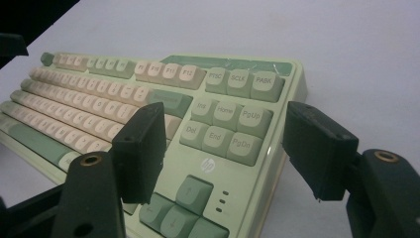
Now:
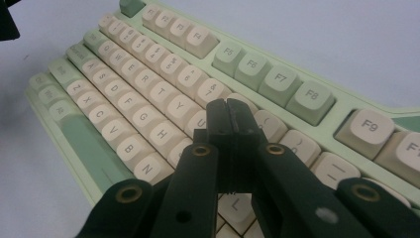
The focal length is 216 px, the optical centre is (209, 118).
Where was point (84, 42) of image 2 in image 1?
[22, 88]
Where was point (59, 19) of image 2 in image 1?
[9, 85]
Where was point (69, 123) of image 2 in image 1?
[15, 130]
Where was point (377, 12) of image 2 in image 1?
[197, 21]
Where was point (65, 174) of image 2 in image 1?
[19, 167]
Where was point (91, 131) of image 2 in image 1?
[28, 128]
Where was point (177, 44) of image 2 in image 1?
[77, 69]
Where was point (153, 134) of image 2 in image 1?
[61, 114]
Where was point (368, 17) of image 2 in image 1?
[192, 25]
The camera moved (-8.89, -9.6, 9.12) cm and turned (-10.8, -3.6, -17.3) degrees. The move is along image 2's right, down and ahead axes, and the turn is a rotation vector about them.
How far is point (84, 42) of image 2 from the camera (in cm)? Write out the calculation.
Match in image 1: (22, 88)
Lens distortion: small
With the camera's turn undone = (22, 88) rotated by (10.8, 3.6, 17.3) degrees = (56, -6)
Disparity in y = -6 - 42 = -48 px
Pixels from centre = -6 - 118 = -124 px
Depth = (focal length * move down - pixels from centre * move ahead) / disparity = (216 * (-9.6) - (-124) * 9.12) / (-48) = (-2073.6 - (-1130.88)) / (-48) = -942.72 / (-48) = 19.6 cm
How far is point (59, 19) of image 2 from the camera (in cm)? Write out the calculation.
Match in image 1: (9, 85)
Lens distortion: small
With the camera's turn undone = (9, 85) rotated by (10.8, 3.6, 17.3) degrees = (44, -13)
Disparity in y = -13 - 19 = -32 px
Pixels from centre = -13 - 118 = -131 px
Depth = (focal length * move down - pixels from centre * move ahead) / disparity = (216 * (-9.6) - (-131) * 9.12) / (-32) = (-2073.6 - (-1194.72)) / (-32) = -878.88 / (-32) = 27.5 cm
